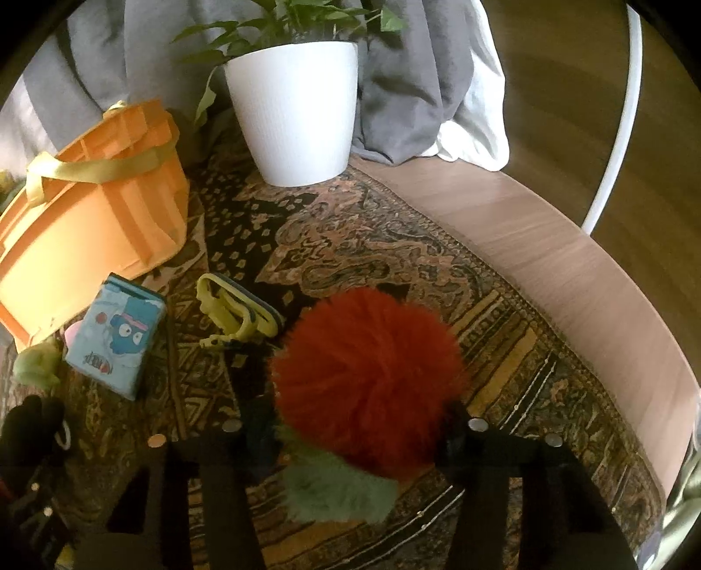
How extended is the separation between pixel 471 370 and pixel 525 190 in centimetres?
27.8

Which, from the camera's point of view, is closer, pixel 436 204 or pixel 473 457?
pixel 473 457

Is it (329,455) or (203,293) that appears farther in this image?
(203,293)

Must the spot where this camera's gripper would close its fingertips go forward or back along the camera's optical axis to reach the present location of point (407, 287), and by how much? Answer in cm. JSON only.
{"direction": "forward", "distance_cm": 4.1}

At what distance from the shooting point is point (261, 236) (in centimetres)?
21.3

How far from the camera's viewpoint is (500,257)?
18.9 centimetres

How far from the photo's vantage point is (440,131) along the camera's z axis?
0.285 meters

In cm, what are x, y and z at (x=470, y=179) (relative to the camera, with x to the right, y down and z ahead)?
(14.0, -14.7, 28.3)

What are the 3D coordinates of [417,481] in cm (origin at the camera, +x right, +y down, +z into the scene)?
(2.8, 7.9, 9.8)

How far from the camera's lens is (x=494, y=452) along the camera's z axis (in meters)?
0.061

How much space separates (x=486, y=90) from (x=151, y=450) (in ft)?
1.408

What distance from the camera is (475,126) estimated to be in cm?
28.7

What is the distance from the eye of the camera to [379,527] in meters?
0.085

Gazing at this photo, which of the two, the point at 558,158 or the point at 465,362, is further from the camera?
the point at 558,158

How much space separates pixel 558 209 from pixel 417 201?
7.55 inches

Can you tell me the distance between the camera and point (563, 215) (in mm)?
242

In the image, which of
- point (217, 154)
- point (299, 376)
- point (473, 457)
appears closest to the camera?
point (473, 457)

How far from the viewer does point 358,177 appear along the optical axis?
0.275m

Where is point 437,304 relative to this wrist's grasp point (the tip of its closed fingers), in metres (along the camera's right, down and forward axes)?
(0.049, -0.034, 0.031)

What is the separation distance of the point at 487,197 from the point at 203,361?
0.301 meters

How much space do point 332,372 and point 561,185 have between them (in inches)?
13.13

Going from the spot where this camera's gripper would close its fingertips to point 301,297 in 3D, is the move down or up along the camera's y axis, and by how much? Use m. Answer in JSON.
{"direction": "up", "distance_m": 0.039}

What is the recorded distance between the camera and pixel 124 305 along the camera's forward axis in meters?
0.124

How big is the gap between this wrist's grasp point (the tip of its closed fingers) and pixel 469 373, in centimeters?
6.0

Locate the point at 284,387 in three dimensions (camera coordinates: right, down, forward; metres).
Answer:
(-0.023, 0.029, 0.084)

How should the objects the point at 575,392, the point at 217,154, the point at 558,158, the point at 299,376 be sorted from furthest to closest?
the point at 217,154
the point at 558,158
the point at 575,392
the point at 299,376

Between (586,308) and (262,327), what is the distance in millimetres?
233
